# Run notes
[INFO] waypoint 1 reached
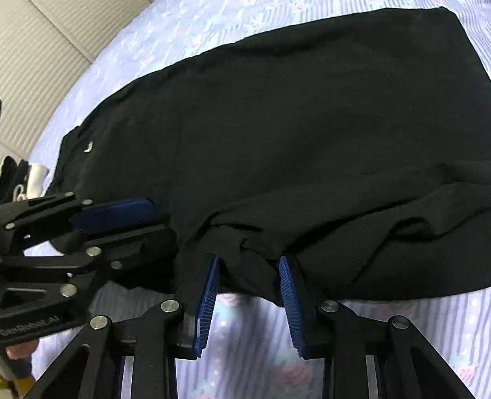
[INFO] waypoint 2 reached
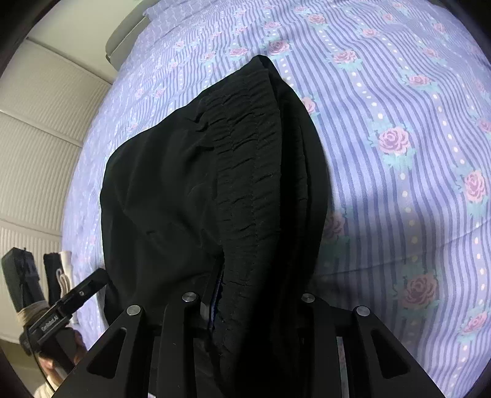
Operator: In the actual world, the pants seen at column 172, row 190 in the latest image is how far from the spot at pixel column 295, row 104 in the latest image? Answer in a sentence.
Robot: Between the pants seen at column 172, row 190 in the latest image and the spot at pixel column 295, row 104 in the latest image, the distance is 12.2cm.
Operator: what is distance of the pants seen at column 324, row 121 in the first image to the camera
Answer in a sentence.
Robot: The camera's distance to the pants seen at column 324, row 121 in the first image comes out to 14.3cm.
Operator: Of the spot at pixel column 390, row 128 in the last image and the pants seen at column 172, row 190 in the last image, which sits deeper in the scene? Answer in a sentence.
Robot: Depth comparison of the spot at pixel column 390, row 128 in the last image and the pants seen at column 172, row 190 in the last image: the farther is the pants seen at column 172, row 190 in the last image.
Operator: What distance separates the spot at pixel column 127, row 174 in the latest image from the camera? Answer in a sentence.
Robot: The range from the camera to the spot at pixel column 127, row 174 in the latest image is 18.3cm.
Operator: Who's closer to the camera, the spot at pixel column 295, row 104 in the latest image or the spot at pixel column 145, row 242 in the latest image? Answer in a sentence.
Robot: When the spot at pixel column 295, row 104 in the latest image and the spot at pixel column 145, row 242 in the latest image are compared by distance to the camera, the closer is the spot at pixel column 295, row 104 in the latest image.
